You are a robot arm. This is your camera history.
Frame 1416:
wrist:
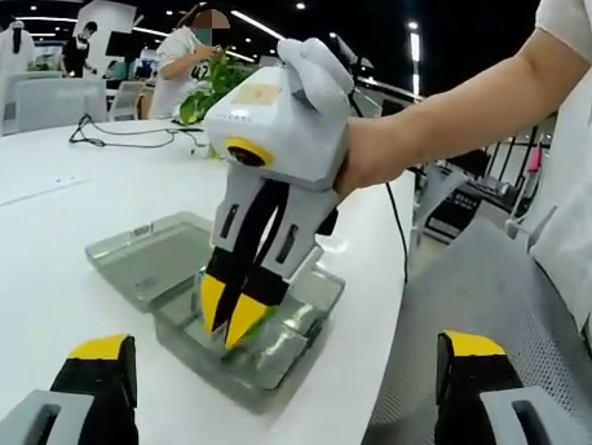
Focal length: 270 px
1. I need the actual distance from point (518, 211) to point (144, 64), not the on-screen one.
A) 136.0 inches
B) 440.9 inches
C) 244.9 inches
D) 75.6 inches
C) 244.9 inches
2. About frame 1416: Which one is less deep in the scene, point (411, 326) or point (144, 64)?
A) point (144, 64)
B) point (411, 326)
B) point (411, 326)
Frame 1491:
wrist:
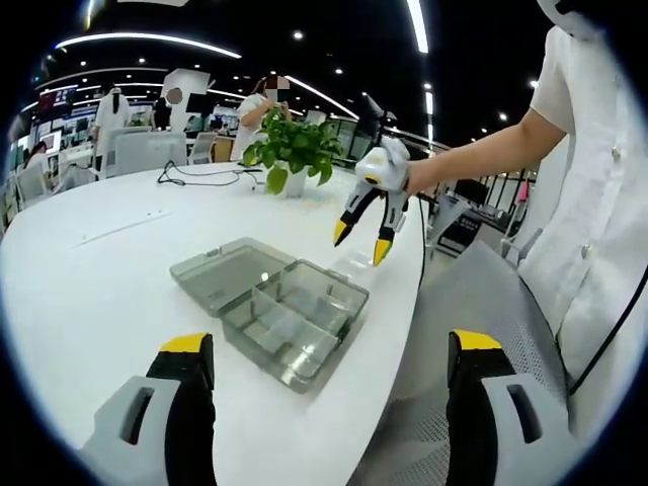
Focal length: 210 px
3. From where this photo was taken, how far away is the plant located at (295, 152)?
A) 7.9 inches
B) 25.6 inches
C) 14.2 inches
B) 25.6 inches
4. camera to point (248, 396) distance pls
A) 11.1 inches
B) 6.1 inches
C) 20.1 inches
B) 6.1 inches
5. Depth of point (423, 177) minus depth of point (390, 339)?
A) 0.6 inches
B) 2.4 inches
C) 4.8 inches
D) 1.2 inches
B) 2.4 inches
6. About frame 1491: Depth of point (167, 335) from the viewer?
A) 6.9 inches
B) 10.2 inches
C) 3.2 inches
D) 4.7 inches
A) 6.9 inches
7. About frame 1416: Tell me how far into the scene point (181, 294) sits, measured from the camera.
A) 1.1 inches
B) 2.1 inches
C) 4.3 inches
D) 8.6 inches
D) 8.6 inches
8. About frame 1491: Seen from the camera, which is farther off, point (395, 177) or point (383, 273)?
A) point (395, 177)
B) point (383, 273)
B) point (383, 273)
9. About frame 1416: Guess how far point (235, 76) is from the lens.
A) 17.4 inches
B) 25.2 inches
B) 25.2 inches
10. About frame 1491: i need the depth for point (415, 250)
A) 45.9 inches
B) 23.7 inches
B) 23.7 inches
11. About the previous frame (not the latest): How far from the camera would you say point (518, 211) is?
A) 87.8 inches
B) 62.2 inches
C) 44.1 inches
A) 87.8 inches
